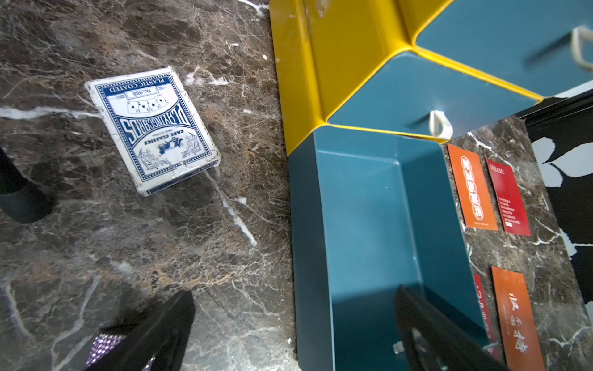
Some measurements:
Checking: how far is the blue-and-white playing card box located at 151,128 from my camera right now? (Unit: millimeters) approx. 169 millimeters
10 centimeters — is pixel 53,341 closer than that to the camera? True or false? false
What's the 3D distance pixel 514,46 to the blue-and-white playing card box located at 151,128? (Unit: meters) approx. 0.242 meters
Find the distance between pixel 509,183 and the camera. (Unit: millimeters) approx. 442 millimeters
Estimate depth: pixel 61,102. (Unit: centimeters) approx. 16.4 centimeters
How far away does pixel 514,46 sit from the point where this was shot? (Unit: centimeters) approx. 11.2 centimeters
